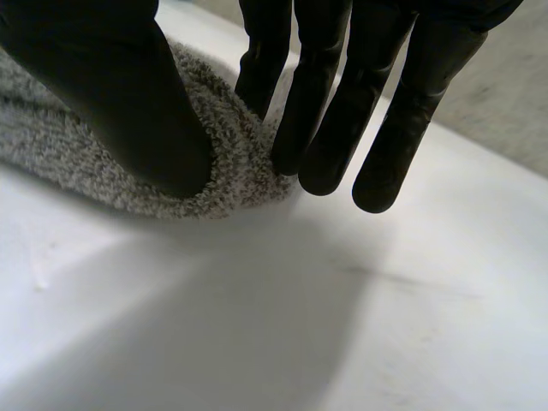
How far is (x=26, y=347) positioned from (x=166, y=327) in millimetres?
46

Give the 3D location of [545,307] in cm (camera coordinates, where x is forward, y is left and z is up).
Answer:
(21.6, -17.7, -6.8)

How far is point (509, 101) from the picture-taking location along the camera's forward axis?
520mm

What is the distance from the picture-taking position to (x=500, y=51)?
20.03 inches

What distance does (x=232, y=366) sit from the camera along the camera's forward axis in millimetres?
128

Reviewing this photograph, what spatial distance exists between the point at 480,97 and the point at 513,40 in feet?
0.280

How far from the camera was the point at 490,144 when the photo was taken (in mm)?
551

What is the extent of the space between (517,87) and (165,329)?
1.992ft

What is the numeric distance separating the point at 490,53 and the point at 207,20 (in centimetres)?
50.4

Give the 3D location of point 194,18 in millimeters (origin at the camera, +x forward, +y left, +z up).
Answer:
(644, 147, 354)

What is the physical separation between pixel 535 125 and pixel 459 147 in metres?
0.141

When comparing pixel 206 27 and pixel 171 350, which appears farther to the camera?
pixel 206 27

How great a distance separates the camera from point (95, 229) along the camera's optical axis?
156 mm

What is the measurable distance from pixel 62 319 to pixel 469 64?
0.628 metres

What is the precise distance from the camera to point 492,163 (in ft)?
1.550

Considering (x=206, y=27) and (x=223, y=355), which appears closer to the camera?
(x=223, y=355)

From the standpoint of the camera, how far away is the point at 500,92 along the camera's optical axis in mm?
523

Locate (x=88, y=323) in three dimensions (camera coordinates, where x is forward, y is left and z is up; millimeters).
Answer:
(125, 68, -45)

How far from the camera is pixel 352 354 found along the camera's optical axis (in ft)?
0.486

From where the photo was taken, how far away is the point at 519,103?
0.514 m

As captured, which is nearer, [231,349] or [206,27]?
[231,349]
